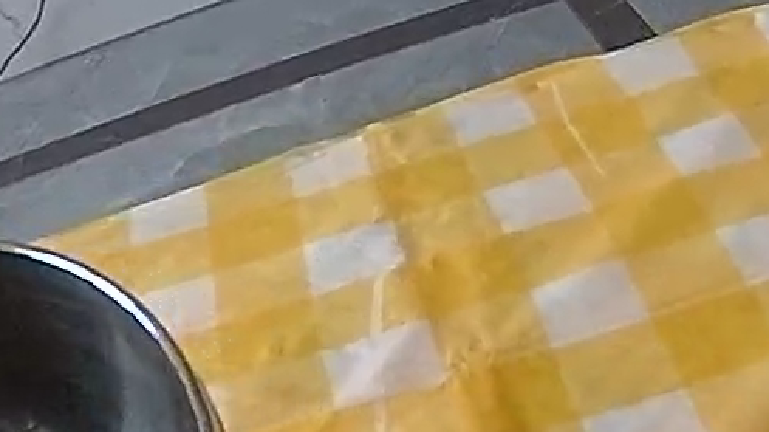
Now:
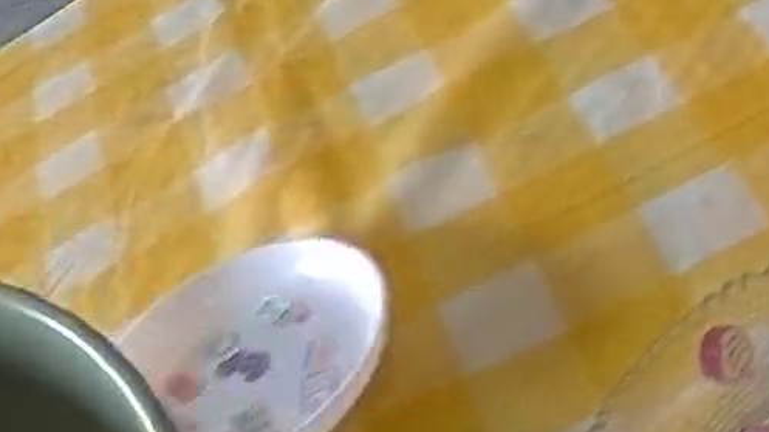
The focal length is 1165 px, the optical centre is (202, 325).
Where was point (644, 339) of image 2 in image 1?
out of view
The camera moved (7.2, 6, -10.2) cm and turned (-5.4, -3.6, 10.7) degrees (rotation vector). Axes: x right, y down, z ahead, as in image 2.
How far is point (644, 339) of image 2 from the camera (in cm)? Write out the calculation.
Match in image 1: out of view, so can't triangulate
Depth by eye ~ 28.4 cm
